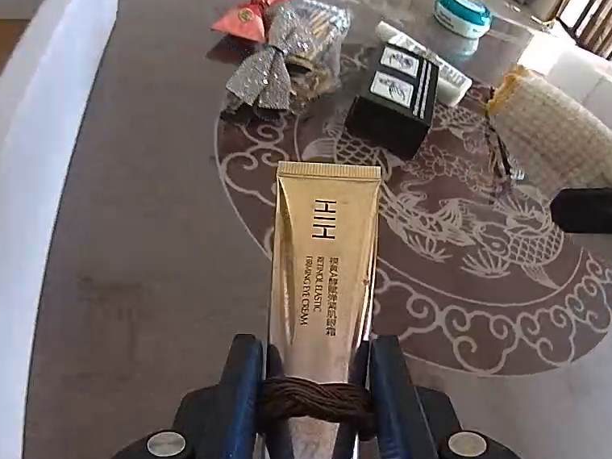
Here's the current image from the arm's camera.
how wide would u say the black box at <392, 113> is
A rough figure will do.
Looks like 56 millimetres.
Estimate how far from the lens the cream knitted mitt at <553, 139> is. A rough figure will do.
About 186 millimetres.
